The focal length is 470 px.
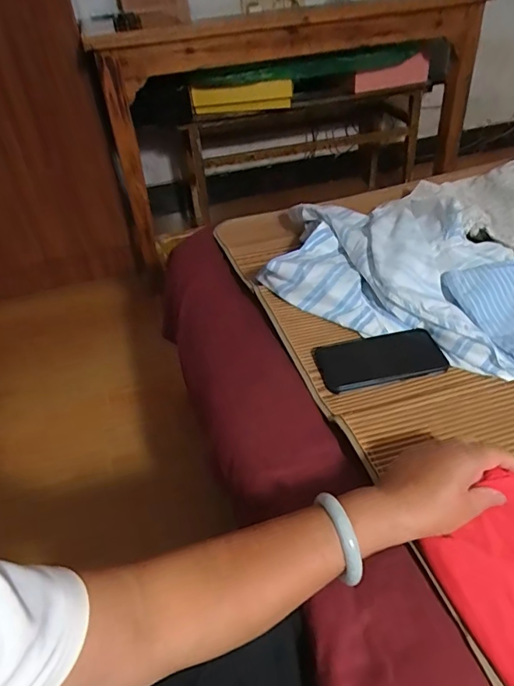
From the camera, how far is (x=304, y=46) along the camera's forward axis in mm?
1334

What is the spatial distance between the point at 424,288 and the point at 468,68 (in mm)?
1256

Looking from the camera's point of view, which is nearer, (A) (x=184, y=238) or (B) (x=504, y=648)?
(B) (x=504, y=648)

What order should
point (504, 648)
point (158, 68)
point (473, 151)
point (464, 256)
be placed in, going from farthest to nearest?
point (473, 151), point (158, 68), point (464, 256), point (504, 648)

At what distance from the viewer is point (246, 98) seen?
5.143 ft

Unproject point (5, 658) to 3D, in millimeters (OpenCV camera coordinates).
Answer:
(-134, 168, 249)

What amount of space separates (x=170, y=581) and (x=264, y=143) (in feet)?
7.315

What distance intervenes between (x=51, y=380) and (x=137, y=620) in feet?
3.827

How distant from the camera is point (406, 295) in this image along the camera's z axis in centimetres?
66.2

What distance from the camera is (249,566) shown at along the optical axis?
365 millimetres

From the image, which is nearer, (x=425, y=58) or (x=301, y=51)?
(x=301, y=51)

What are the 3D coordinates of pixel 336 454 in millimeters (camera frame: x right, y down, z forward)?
(86, 122, 509)

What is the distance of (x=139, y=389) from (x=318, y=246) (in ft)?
2.517

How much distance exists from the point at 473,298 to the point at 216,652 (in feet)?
1.787

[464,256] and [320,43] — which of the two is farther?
[320,43]

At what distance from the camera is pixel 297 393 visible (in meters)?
0.604

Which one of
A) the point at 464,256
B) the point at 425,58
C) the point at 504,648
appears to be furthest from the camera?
the point at 425,58

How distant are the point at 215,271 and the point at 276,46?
84.6cm

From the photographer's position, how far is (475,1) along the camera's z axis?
1337 mm

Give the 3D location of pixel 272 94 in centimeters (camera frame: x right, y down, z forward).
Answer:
(5.0, -81.2, 153.1)

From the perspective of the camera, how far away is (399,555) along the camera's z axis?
0.419m

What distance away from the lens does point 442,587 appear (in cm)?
39.0

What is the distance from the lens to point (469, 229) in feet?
2.590
